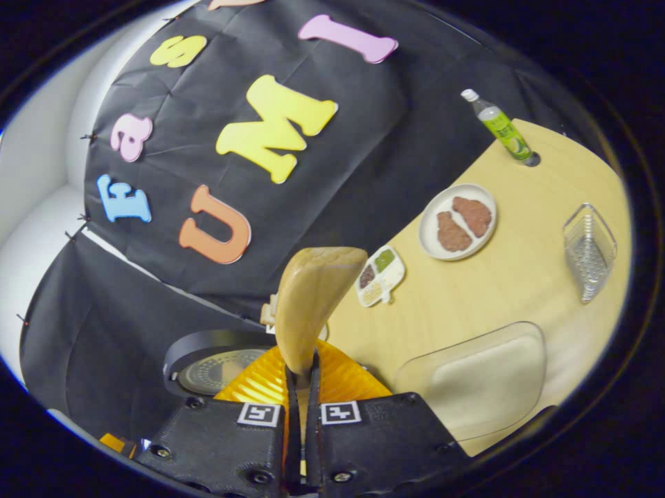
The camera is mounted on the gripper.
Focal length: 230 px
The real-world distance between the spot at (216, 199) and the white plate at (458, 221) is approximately 73.2 cm.
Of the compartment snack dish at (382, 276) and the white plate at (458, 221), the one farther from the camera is the compartment snack dish.
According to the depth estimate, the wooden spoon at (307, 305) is 8.9 cm from the camera.
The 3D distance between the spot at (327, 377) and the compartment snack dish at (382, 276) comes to 51.9 cm.
